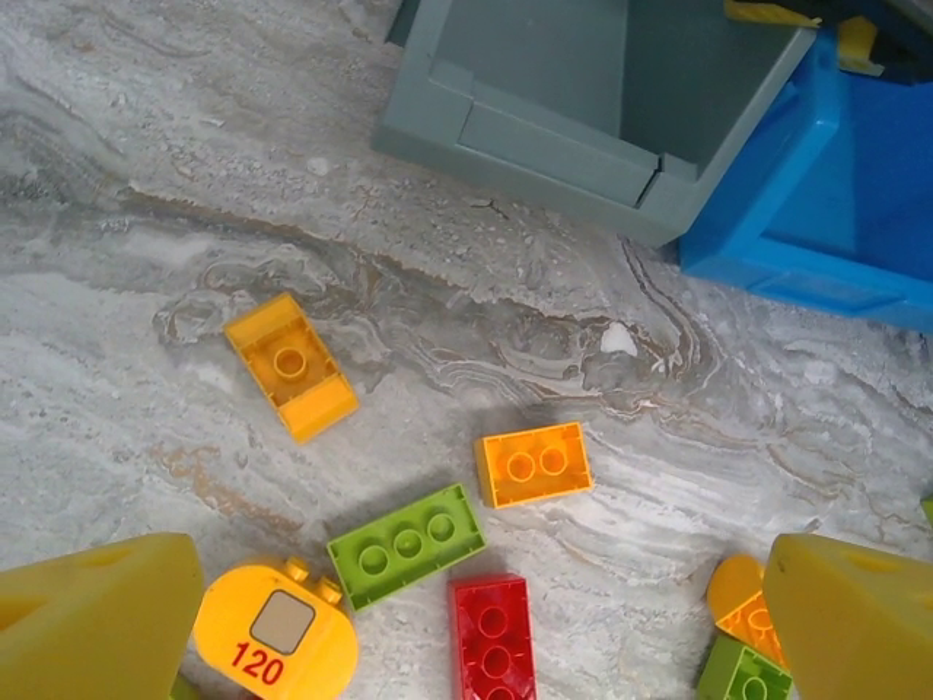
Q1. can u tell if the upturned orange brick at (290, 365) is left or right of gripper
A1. Left

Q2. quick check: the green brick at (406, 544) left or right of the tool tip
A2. Left

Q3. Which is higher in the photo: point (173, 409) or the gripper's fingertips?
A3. Point (173, 409)

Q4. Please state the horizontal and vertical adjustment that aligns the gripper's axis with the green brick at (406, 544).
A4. Left: 3.2 centimetres; down: 11.3 centimetres

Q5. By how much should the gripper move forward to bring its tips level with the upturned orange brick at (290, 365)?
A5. Approximately 14.9 centimetres

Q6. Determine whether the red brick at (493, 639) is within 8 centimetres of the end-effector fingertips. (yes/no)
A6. No

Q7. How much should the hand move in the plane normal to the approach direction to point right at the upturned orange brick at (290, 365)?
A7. Left: 8.2 centimetres; down: 4.0 centimetres

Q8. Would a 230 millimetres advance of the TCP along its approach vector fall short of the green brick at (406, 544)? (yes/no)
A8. No

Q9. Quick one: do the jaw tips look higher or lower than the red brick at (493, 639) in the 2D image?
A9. Higher

